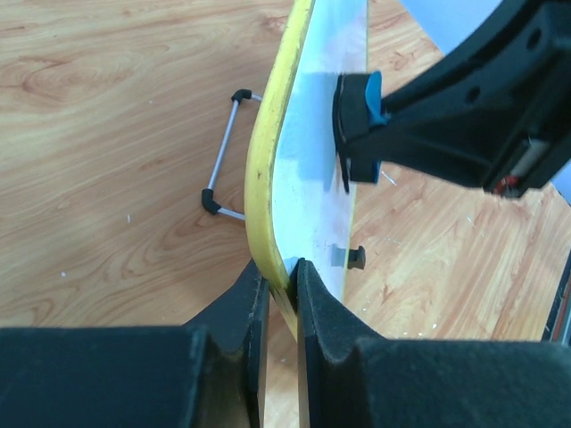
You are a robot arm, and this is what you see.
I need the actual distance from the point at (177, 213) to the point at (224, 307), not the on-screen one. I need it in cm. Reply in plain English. The distance of the point at (177, 213) from the point at (224, 307) is about 25.4 centimeters.
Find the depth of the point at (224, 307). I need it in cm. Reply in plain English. The estimated depth of the point at (224, 307) from the camera is 9.1 centimeters.
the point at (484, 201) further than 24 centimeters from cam Yes
